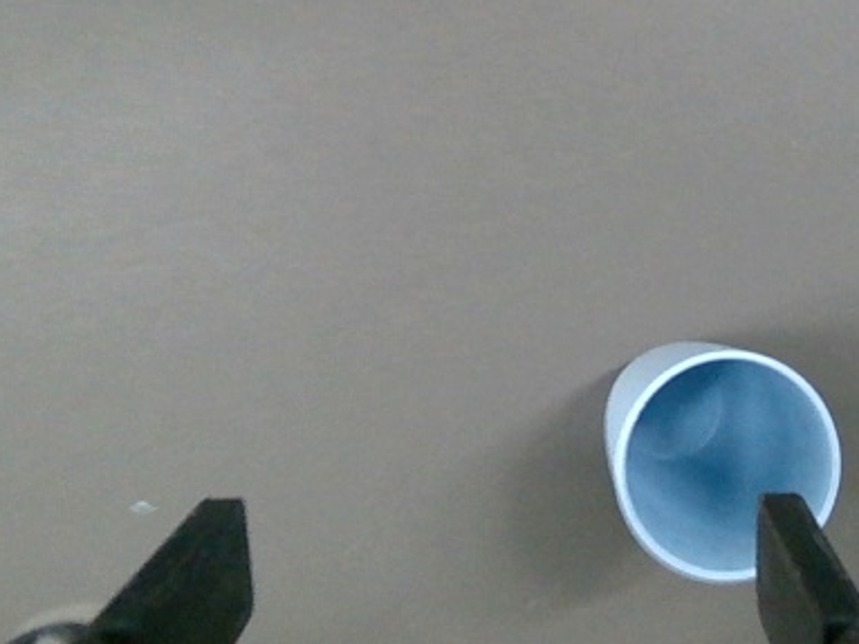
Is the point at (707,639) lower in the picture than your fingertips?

Yes.

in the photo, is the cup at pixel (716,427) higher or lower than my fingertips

The cup at pixel (716,427) is higher in the photo.

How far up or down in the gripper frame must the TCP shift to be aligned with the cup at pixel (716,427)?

You'd move 53 mm down.

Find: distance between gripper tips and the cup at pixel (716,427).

Around 254 mm, I'd say.

